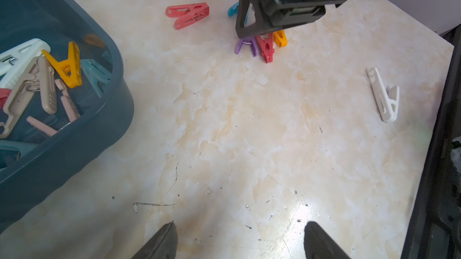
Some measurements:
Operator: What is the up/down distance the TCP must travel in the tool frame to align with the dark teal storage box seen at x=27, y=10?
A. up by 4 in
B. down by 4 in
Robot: A
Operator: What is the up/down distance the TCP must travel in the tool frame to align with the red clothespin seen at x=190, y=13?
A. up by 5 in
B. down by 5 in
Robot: A
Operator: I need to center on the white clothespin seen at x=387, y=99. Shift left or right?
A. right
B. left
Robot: A
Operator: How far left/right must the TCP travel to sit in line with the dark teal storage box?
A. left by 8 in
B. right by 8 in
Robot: A
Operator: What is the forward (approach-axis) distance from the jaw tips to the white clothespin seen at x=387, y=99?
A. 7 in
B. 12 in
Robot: A
